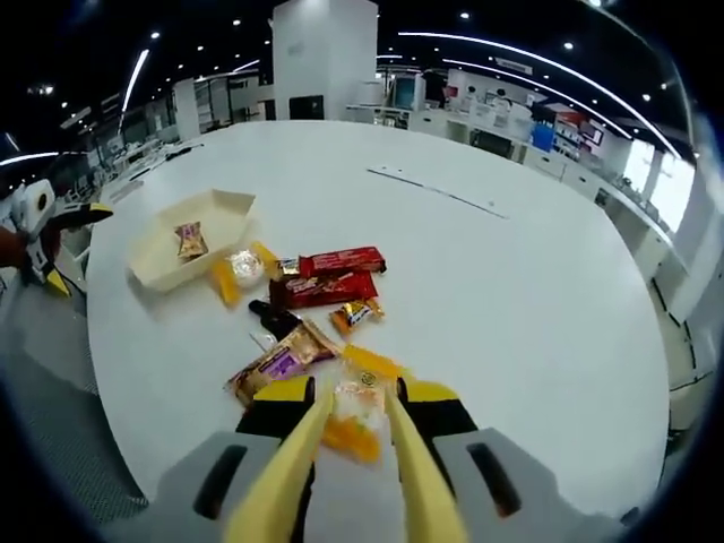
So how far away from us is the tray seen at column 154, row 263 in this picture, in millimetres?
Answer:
I'd say 245mm.
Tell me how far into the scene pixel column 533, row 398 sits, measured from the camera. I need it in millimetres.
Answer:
Close to 140mm.
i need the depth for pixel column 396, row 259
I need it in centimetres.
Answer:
Looks like 26.3cm.
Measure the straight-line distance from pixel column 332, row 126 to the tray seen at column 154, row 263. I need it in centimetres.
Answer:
It's about 96.6cm.
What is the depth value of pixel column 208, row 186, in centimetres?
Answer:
44.2cm, roughly.
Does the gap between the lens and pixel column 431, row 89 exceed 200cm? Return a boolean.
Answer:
true
